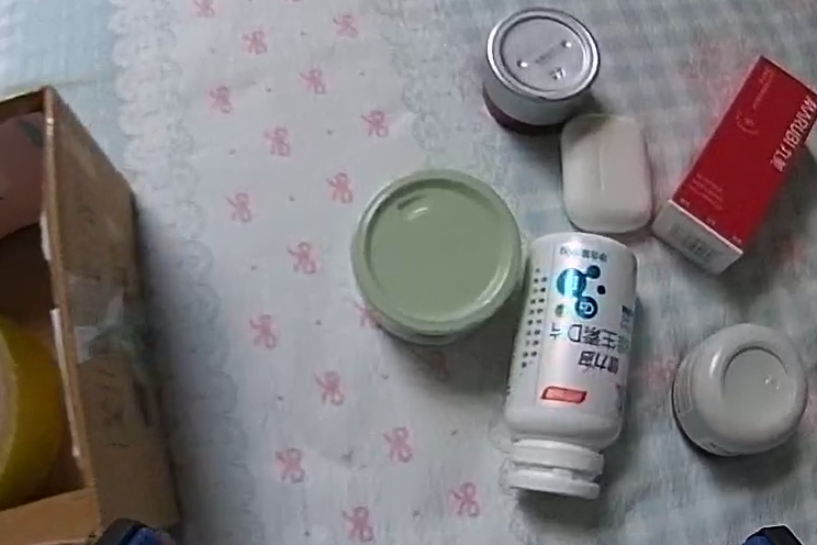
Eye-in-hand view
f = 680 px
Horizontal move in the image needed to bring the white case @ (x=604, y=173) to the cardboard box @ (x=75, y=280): left.
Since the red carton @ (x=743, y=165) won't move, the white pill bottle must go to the right in the image to meet it.
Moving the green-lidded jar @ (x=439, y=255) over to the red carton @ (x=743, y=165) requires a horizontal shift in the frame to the right.
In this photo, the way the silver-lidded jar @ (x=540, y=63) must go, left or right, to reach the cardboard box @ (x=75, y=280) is left.
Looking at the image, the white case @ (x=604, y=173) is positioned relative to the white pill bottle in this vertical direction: up.
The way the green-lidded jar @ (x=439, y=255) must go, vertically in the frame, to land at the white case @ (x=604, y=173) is up.
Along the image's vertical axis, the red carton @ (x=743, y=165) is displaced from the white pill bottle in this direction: up.
